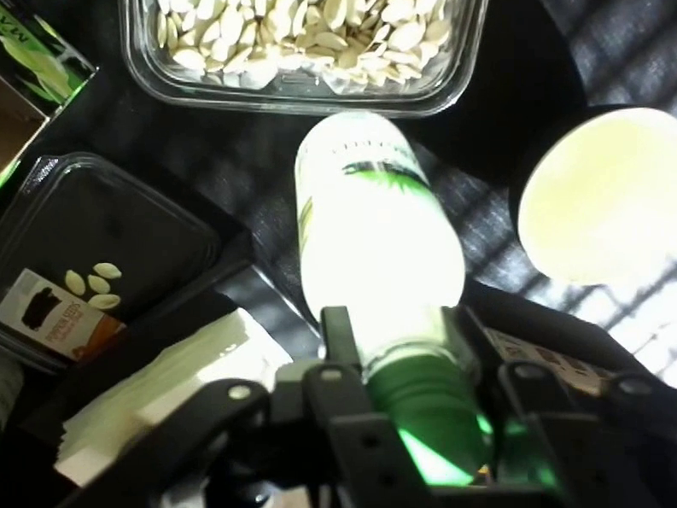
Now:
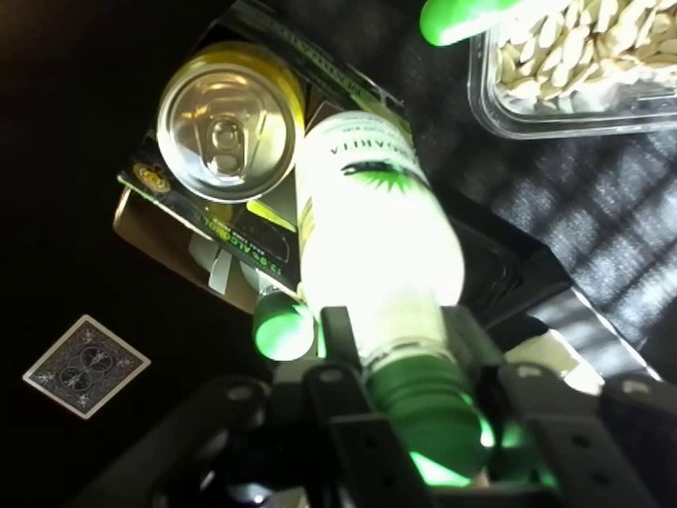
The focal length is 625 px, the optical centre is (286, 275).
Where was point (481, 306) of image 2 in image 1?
[187, 281]
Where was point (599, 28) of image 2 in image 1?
[259, 11]
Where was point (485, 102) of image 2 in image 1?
[136, 61]
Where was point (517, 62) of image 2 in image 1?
[180, 31]
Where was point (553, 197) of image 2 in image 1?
[250, 179]
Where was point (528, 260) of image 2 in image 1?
[230, 241]
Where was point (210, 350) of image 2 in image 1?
out of view
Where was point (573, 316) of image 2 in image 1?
[259, 296]
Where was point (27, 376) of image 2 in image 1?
out of view
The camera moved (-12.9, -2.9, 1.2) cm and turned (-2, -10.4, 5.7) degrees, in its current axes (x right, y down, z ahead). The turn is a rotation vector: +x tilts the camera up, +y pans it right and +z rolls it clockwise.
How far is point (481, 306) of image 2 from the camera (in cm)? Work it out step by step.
In image 1: (187, 281)
Lens distortion: small
Corrected for the turn = (187, 281) rotated by (2, 10.4, -5.7) degrees = (301, 263)
Disparity in x = 301 - 481 = -180 px
Pixels from centre = 301 - 286 = 15 px
Depth = (focal length * move right - pixels from centre * move ahead) / disparity = (625 * (-12.9) - 15 * 1.2) / (-180) = (-8062.5 - 18) / (-180) = -8080.5 / (-180) = 44.9 cm
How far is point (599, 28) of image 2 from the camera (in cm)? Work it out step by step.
In image 1: (259, 11)
Lens distortion: small
Corrected for the turn = (259, 11) rotated by (2, 10.4, -5.7) degrees = (345, -18)
Disparity in x = 345 - 599 = -254 px
Pixels from centre = 345 - 286 = 59 px
Depth = (focal length * move right - pixels from centre * move ahead) / disparity = (625 * (-12.9) - 59 * 1.2) / (-254) = (-8062.5 - 70.8) / (-254) = -8133.3 / (-254) = 32.0 cm
